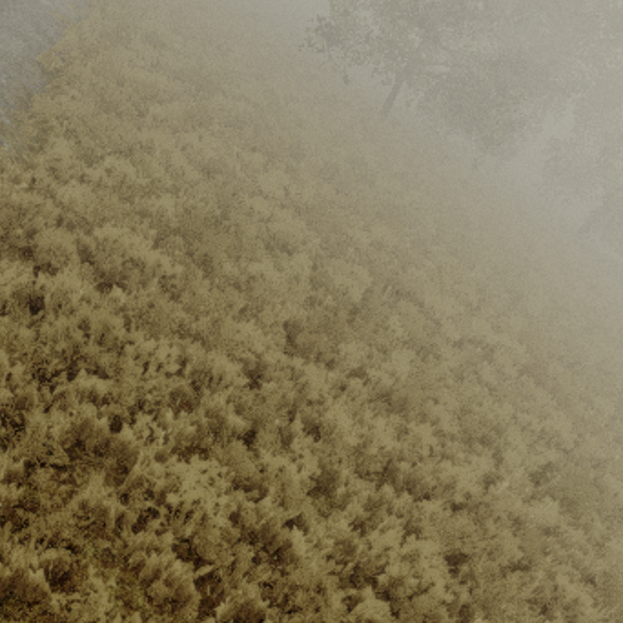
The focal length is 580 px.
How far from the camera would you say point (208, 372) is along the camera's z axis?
21.5ft

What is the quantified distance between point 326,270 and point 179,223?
260 centimetres

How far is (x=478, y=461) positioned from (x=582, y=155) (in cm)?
3382

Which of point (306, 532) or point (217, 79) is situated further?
point (217, 79)

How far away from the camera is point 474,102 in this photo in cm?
2706

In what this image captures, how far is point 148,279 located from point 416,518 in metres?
4.34

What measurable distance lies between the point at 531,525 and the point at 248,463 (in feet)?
13.6

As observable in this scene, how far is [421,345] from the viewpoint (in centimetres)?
1047

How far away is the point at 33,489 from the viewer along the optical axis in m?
4.44

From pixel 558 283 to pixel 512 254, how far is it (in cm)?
203

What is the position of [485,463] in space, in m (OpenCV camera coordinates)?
(2.44, 2.16, 7.93)

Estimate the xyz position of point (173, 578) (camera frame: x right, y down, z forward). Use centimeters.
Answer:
(-105, 204, 420)

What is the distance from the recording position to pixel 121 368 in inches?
229

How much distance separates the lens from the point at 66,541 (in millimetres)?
4037

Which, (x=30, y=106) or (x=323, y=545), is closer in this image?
(x=323, y=545)

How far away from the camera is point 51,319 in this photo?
537cm

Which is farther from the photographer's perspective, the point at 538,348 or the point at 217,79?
the point at 217,79

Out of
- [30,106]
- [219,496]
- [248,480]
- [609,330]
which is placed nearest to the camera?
[219,496]

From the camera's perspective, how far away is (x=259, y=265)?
888 cm

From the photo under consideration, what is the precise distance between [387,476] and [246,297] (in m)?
3.11

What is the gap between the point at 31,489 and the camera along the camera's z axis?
442 cm

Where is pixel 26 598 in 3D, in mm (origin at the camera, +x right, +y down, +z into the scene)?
(-1921, 1939, 3689)

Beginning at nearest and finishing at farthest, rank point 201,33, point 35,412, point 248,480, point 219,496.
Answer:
point 35,412
point 219,496
point 248,480
point 201,33
